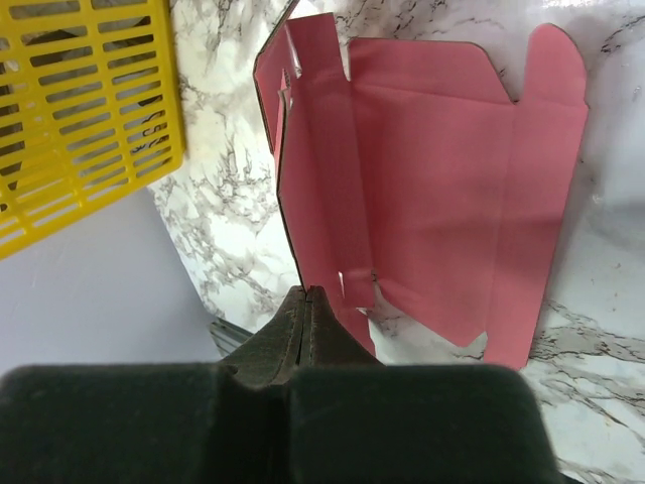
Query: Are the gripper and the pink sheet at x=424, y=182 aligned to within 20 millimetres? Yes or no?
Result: No
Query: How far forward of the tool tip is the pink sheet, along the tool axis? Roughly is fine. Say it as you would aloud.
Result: Sixty-three millimetres
